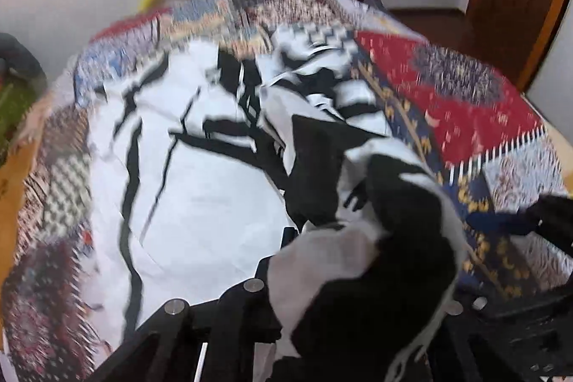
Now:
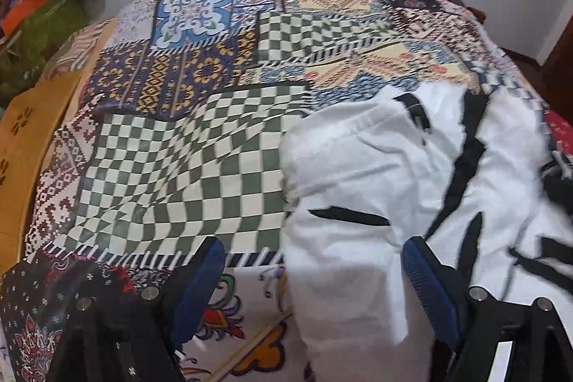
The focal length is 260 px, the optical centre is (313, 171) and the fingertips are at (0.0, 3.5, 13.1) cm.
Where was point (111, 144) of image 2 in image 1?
[59, 178]
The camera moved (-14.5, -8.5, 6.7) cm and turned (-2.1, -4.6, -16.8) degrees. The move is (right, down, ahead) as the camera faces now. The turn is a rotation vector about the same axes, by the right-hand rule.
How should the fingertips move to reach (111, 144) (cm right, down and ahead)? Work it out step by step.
Same point in image 1: (59, 178)
Lens distortion: too large to triangulate
Estimated depth ~ 23.3 cm
Right of the camera ~ -23.4 cm
Down from the camera ~ -3.2 cm
From the fingertips = (right, down, depth) - fingertips = (-23.4, -3.2, 23.3) - (0.0, 3.5, 13.1) = (-23.4, -6.7, 10.2) cm
Between the fingers? no
